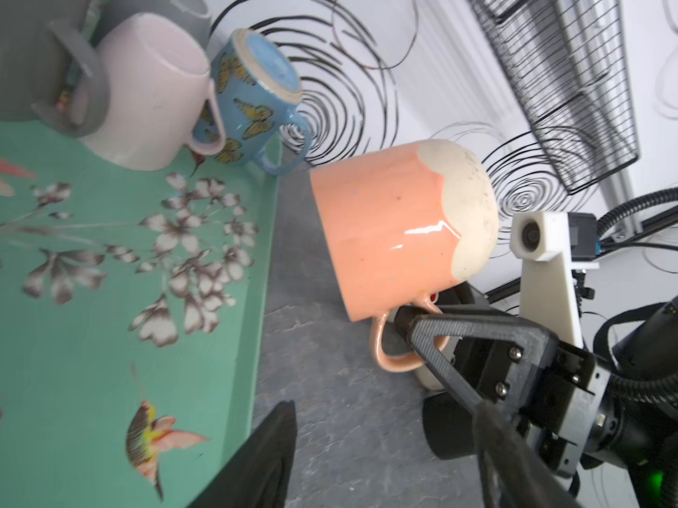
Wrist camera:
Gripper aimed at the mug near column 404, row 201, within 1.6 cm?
No.

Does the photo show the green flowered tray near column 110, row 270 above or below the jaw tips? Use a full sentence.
In the photo, the green flowered tray near column 110, row 270 is above the jaw tips.

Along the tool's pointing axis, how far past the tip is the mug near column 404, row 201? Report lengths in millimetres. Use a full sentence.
In the gripper's forward direction, the gap from the tips to the mug near column 404, row 201 measures 81 mm.

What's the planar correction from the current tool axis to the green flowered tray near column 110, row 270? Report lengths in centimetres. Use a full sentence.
The alignment correction needed for the green flowered tray near column 110, row 270 in the tool frame is 20.1 cm left and 3.3 cm down.

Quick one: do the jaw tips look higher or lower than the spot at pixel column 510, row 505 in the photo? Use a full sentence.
In the photo, the jaw tips appear higher than the spot at pixel column 510, row 505.

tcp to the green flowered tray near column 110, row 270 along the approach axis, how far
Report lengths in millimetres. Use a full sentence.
In the pointing direction, the distance still to close between the jaws and the green flowered tray near column 110, row 270 is 134 mm.

